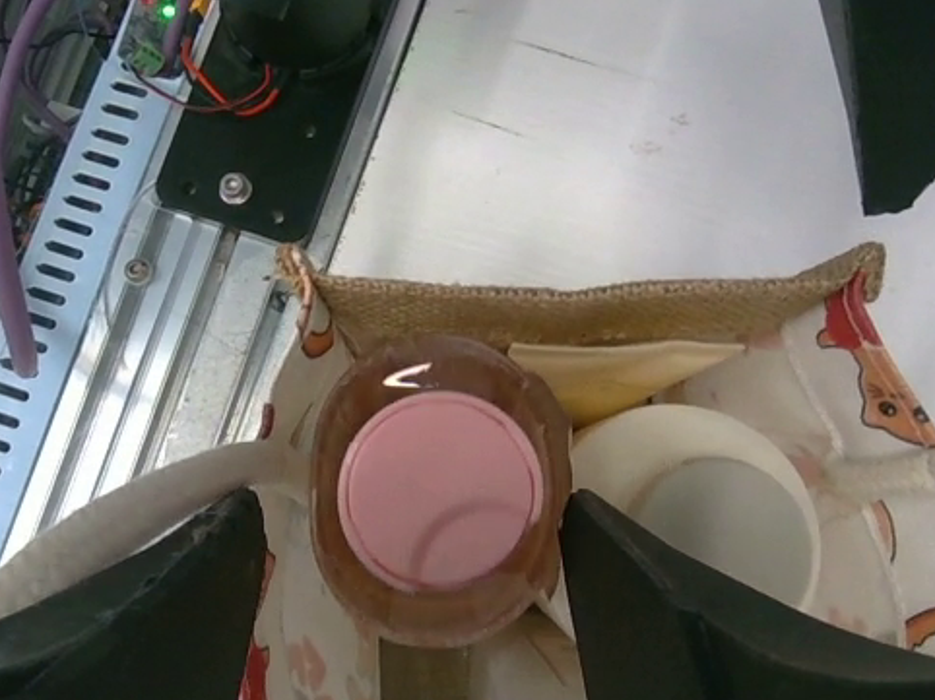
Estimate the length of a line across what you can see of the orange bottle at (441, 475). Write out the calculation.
True size ≈ 5.3 cm
Endpoints: (433, 644), (448, 338)
Size in the image = √((448 - 433)² + (644 - 338)²) = 306 px
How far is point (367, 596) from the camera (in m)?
0.122
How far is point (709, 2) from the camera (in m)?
0.330
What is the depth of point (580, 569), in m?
0.135
